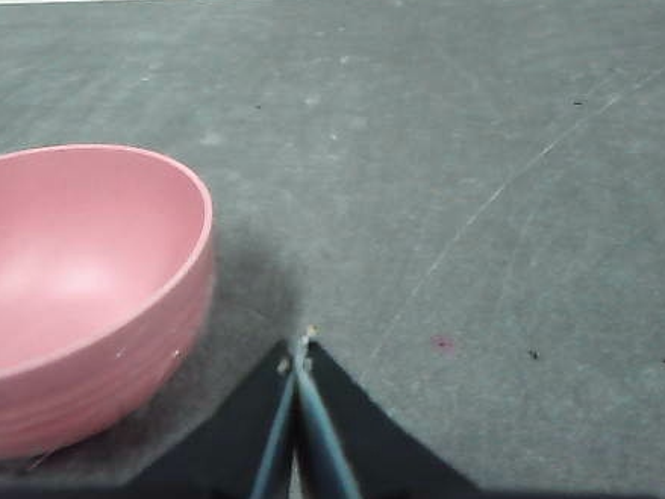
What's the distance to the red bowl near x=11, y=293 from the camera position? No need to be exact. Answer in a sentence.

The scene depth at the red bowl near x=11, y=293 is 31 centimetres.

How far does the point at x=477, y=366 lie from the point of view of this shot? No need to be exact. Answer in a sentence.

In this image, the depth of the point at x=477, y=366 is roughly 29 centimetres.

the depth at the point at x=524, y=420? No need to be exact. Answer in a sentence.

In camera coordinates, the point at x=524, y=420 has a depth of 26 centimetres.

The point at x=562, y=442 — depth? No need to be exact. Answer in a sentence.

Measured from the camera, the point at x=562, y=442 is 26 centimetres away.

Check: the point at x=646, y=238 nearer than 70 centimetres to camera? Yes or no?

Yes.

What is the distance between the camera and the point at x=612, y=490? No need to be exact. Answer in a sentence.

The point at x=612, y=490 has a depth from the camera of 24 centimetres.

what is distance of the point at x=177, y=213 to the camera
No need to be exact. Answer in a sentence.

The z-distance from the camera to the point at x=177, y=213 is 29 centimetres.

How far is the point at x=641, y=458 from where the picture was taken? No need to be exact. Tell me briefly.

The scene depth at the point at x=641, y=458 is 25 centimetres.

